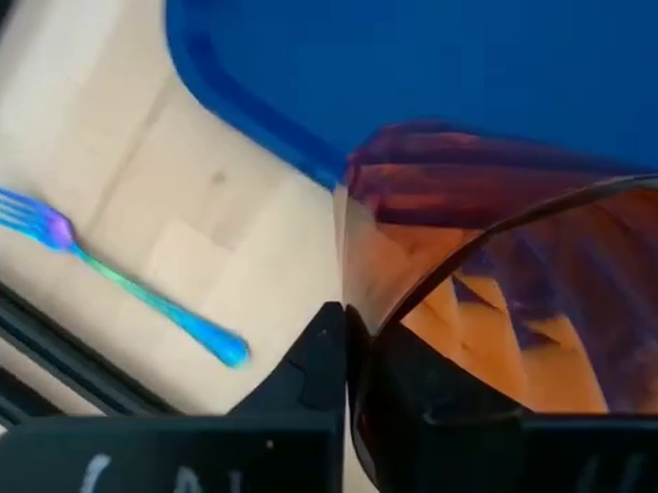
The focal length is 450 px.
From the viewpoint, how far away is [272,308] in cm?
27.8

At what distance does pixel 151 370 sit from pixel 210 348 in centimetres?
4.6

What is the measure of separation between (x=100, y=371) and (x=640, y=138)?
35.0 centimetres

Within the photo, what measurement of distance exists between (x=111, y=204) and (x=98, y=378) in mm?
113

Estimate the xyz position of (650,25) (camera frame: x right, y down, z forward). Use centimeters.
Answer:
(17.0, -11.7, 24.1)

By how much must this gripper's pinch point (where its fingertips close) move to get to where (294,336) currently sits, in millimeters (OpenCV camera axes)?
(-28, 36, 169)

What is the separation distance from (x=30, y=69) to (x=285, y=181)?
18.2 centimetres

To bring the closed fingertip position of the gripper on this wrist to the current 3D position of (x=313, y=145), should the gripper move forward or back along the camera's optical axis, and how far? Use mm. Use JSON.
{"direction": "forward", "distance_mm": 151}

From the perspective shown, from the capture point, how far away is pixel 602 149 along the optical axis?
0.249 metres

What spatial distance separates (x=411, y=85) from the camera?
0.839 feet

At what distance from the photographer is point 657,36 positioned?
9.49 inches

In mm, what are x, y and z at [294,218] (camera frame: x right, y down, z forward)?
(-22, -17, 271)

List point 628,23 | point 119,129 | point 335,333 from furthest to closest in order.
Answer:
point 119,129, point 628,23, point 335,333

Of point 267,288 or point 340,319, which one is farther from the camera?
point 267,288

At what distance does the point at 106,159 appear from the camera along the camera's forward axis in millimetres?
279

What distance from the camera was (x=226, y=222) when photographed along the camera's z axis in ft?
0.905

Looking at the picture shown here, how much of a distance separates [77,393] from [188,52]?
22.3 cm

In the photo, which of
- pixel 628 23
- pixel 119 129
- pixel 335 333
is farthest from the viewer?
pixel 119 129

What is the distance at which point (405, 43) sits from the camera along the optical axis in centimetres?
25.4

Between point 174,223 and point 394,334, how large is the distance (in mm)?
226

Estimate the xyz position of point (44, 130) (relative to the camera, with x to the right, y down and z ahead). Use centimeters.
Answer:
(-18.6, -7.6, 28.1)

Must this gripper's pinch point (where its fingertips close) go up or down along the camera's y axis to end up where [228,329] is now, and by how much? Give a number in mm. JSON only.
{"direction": "down", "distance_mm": 33}

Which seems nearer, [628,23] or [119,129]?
[628,23]

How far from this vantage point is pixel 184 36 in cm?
24.8

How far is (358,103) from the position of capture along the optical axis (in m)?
0.260

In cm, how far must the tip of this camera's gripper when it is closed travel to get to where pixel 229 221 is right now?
18.3
